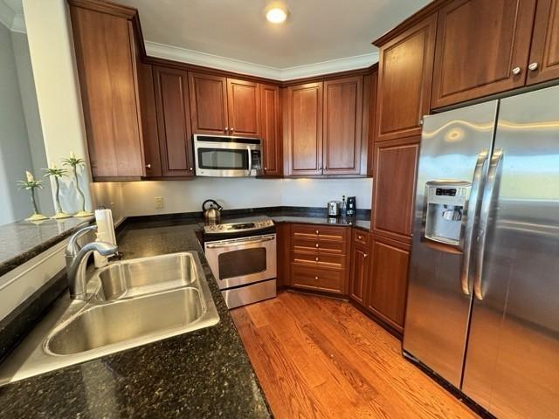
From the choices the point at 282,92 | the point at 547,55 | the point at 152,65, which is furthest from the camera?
the point at 282,92

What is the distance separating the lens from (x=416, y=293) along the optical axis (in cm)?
158

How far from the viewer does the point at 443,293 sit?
1415mm

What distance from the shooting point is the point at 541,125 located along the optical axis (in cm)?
101

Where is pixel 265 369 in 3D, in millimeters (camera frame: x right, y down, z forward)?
(-97, 1148, 1653)

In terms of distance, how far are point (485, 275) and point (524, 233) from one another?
0.28 meters

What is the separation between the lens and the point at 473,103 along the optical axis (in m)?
1.32

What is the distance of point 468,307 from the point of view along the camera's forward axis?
130 cm

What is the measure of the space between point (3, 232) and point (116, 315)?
2.02ft

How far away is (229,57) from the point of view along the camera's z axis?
2438mm

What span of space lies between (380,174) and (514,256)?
970 millimetres

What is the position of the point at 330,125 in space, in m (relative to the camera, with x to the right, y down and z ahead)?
(0.56, -0.93, 2.55)

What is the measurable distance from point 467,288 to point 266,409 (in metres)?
1.34

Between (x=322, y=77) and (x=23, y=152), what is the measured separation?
2828 millimetres

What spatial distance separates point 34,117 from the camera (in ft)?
6.45

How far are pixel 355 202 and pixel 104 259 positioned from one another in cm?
249

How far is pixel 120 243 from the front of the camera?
170 cm

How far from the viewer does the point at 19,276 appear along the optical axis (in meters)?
0.75

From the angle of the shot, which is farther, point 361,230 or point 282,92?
point 282,92

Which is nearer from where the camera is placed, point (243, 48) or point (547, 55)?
point (547, 55)

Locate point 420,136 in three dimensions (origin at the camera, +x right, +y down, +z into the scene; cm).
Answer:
(95, -49, 155)

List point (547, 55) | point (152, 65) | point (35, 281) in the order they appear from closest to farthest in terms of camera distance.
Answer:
point (35, 281) → point (547, 55) → point (152, 65)

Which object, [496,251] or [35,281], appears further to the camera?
[496,251]
